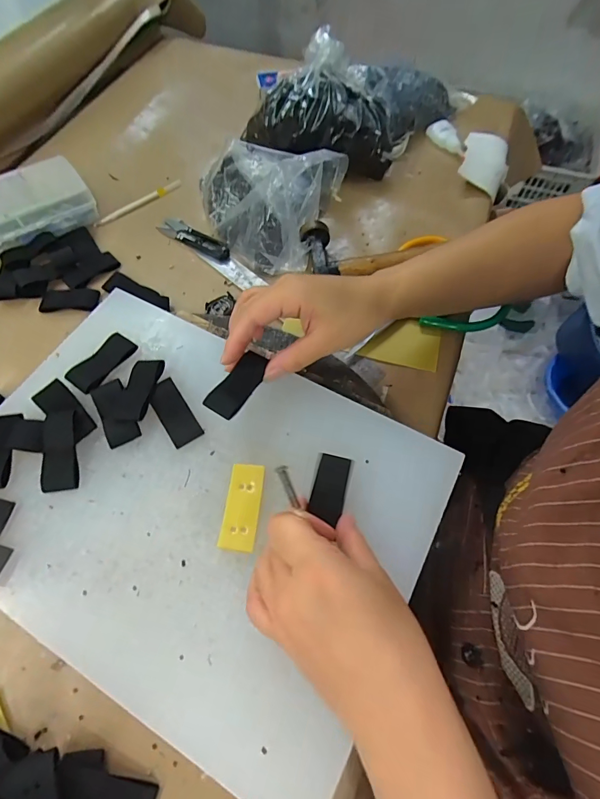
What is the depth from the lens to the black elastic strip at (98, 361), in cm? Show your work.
Edge pixels: (74, 386), (128, 340)
Physical size across the line of sight ≈ 6.3 cm
Apparent size = √((128 - 74)² + (386 - 340)²) = 71 px
Focal length ≈ 400 px
Distance = focal length × physical size / apparent size = 400 × 6.3 / 71 = 35.5 cm
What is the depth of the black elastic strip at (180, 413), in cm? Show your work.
Edge pixels: (156, 384), (191, 442)
Physical size across the line of sight ≈ 5.6 cm
Apparent size = √((191 - 156)² + (442 - 384)²) = 68 px
Distance = focal length × physical size / apparent size = 400 × 5.6 / 68 = 32.9 cm
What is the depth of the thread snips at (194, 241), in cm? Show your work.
Edge pixels: (163, 223), (229, 257)
Physical size across the line of sight ≈ 8.7 cm
Apparent size = √((229 - 163)² + (257 - 223)²) = 74 px
Distance = focal length × physical size / apparent size = 400 × 8.7 / 74 = 47.0 cm
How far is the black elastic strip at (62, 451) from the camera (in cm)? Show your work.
Edge pixels: (60, 411), (59, 491)
Physical size across the line of sight ≈ 6.3 cm
Apparent size = √((60 - 59)² + (491 - 411)²) = 80 px
Distance = focal length × physical size / apparent size = 400 × 6.3 / 80 = 31.5 cm
